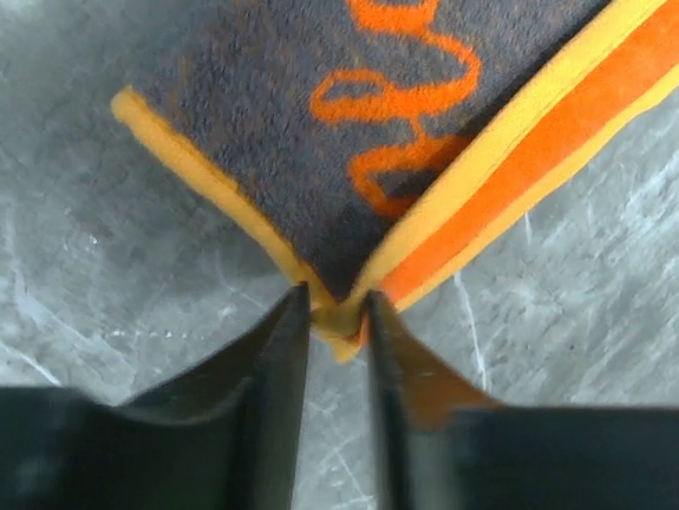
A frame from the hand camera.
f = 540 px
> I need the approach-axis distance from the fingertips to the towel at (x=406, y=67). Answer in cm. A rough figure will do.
4
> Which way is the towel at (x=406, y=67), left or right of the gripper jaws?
right
